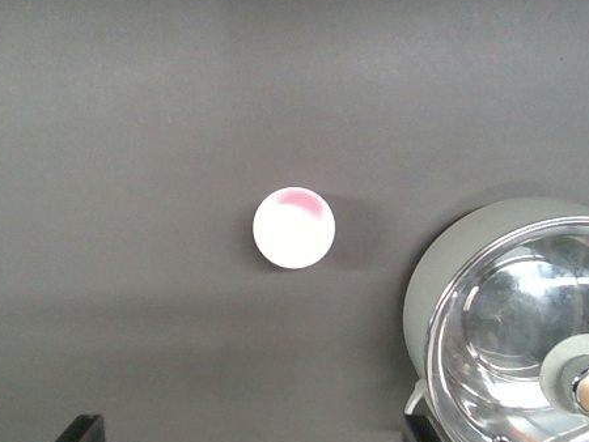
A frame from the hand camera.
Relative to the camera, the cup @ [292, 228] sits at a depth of 0.51 meters.
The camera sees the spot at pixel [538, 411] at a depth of 0.50 meters.
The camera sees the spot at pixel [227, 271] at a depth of 0.57 meters.
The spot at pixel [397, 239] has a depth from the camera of 0.56 meters.
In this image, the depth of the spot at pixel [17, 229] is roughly 0.57 meters.
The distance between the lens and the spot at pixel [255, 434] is 0.60 meters.
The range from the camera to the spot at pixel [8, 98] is 0.55 meters.
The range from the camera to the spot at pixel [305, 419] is 0.59 meters.
